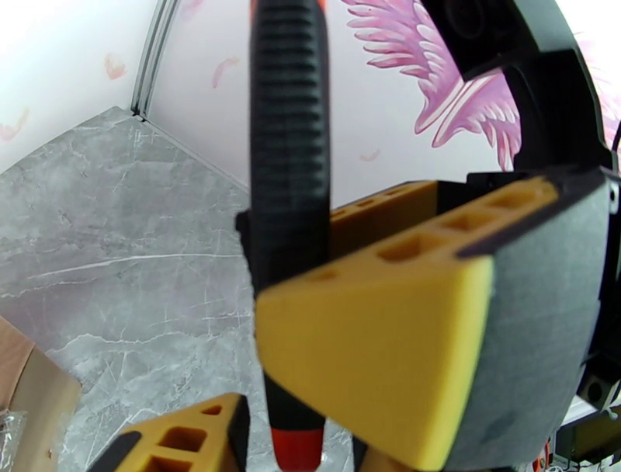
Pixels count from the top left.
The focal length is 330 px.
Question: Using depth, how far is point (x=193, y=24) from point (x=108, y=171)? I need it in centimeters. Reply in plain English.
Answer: Approximately 30.2 cm.

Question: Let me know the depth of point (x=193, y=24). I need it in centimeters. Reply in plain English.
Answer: That's 46.0 cm.

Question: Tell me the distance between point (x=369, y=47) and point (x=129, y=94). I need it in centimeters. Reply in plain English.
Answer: roughly 47.8 cm

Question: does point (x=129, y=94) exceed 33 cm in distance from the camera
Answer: Yes.

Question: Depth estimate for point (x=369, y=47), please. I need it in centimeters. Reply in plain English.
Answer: It's 41.9 cm away.

